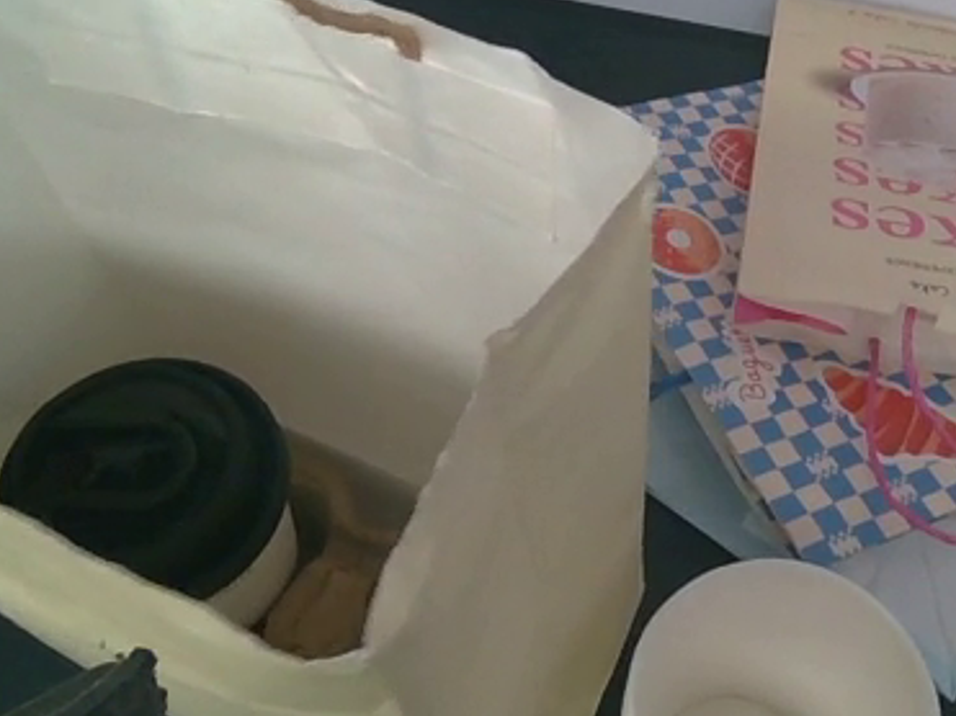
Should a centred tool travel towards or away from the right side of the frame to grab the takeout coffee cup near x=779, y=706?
towards
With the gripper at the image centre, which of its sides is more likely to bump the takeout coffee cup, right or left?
right
